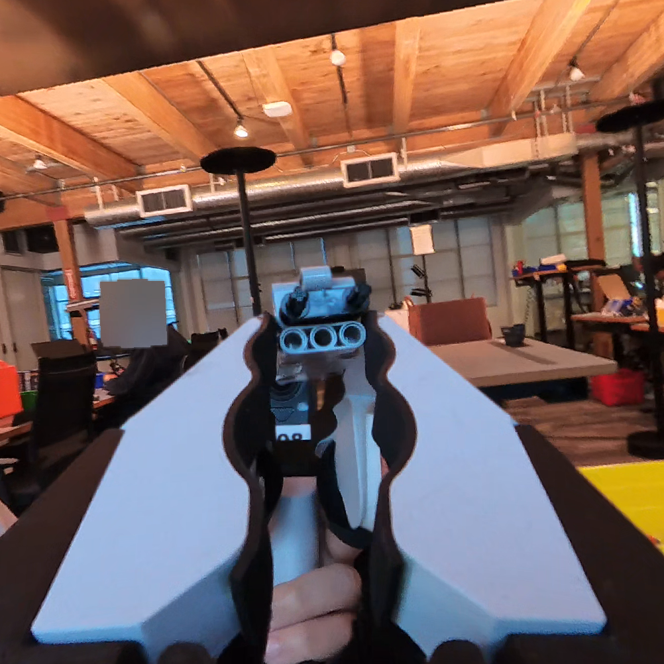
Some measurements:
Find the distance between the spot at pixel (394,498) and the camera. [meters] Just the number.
0.079
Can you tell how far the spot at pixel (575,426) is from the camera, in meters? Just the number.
3.811
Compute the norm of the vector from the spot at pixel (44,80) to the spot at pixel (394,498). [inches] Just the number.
166.6
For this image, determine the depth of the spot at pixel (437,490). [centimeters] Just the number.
8.0
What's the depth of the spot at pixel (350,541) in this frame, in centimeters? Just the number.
22.0
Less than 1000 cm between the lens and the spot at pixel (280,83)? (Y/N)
Y
